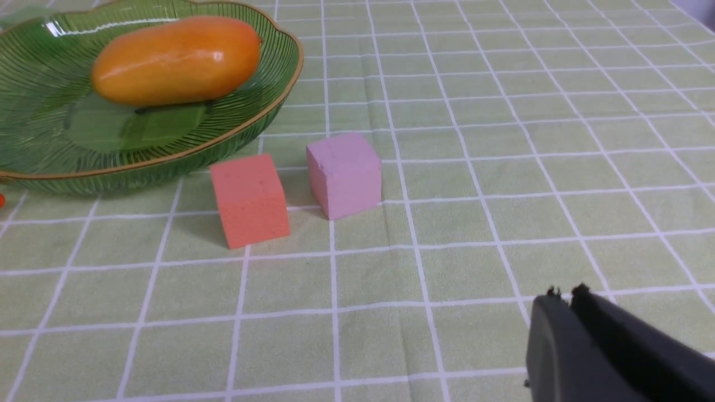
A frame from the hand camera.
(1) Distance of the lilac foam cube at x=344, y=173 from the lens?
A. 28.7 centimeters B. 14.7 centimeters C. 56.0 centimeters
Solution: A
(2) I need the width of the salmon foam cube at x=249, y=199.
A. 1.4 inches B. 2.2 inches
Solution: A
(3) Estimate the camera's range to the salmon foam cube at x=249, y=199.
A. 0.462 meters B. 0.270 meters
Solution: B
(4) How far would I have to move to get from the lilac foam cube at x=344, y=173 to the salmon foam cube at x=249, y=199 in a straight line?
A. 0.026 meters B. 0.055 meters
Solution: B
